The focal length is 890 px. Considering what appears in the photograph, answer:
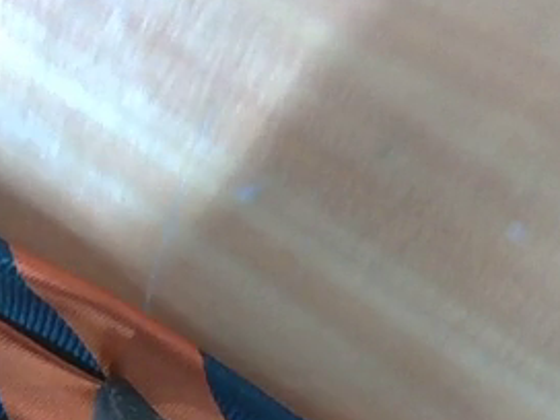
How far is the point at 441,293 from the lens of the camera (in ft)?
0.428

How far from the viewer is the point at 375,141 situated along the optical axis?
12.5cm

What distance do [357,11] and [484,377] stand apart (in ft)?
0.176

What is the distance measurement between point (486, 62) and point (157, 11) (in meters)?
0.043

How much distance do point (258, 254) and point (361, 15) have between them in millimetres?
36

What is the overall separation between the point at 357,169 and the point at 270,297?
0.077 ft

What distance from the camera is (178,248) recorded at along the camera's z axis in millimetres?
137

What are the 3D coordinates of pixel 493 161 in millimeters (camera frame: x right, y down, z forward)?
(26, -6, 124)

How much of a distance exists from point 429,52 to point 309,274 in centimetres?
3.5

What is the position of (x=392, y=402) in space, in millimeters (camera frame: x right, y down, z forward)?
(16, 29, 138)

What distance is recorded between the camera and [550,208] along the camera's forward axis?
0.124 meters

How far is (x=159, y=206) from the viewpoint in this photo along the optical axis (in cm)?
13.5

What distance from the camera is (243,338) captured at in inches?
5.49

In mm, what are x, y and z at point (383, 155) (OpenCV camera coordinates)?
(13, -7, 126)

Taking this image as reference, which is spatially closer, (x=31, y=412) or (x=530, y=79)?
(x=530, y=79)

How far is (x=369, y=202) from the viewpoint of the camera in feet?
0.421

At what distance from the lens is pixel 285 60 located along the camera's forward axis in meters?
0.124

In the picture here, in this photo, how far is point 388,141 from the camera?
12.5 cm

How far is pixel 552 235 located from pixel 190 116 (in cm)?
5.0
